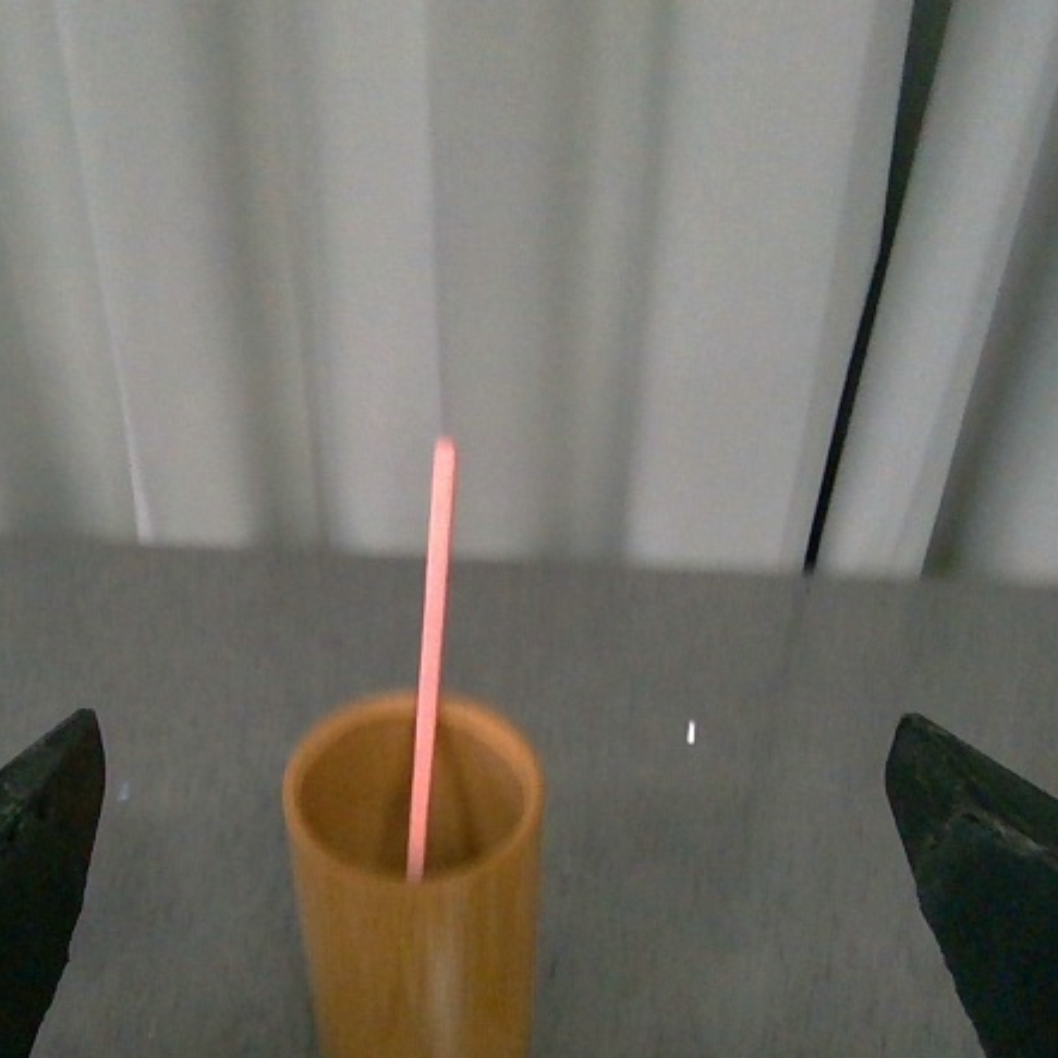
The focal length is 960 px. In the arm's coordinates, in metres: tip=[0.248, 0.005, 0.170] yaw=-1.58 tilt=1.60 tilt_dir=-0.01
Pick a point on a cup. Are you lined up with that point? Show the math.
Cup: at (422, 968)
Where the gripper would land, going straight down: below the image
Error right in the image ~ -0.008 m
Error up in the image ~ 0.103 m
Image right, in the arm's axes = (cos(yaw), sin(yaw)) = (cos(-1.58), sin(-1.58)) = (-0.009, -1.000)
Image up, in the arm's axes = (-sin(yaw), cos(yaw)) = (1.000, -0.009)
Move = error right * image right + error up * image up = -0.008 * (-0.009, -1.000) + 0.103 * (1.000, -0.009) = (0.103, 0.007) m
Target = tip + move = (0.248, 0.005) + (0.103, 0.007) = (0.351, 0.012) m
Distance to move = sqrt(0.103**2 + 0.007**2) = 0.103 m
Lined up (within 0.02 m)? 0.103 >= 0.02, so no
